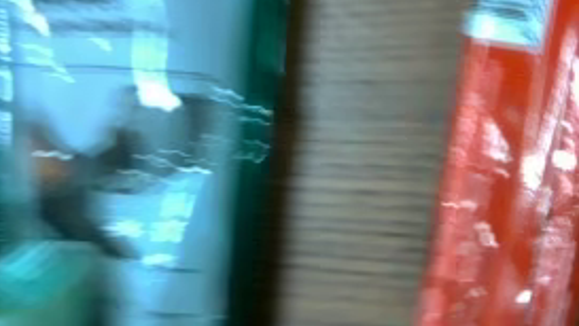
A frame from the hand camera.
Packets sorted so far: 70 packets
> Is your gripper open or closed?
I can't tell, because no gripper can be made out in this blurry view.
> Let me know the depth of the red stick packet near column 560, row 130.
4.3 in
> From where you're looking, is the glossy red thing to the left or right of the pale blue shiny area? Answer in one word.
Right
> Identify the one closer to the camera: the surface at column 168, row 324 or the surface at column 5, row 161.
the surface at column 168, row 324
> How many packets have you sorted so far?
70 packets
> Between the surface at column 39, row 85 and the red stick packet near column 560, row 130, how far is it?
4.3 in
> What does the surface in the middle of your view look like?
It is a greyish-tan surface with horizontal stripes or ridges, blurred by motion.
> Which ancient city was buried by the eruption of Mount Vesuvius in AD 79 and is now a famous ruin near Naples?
Pompeii
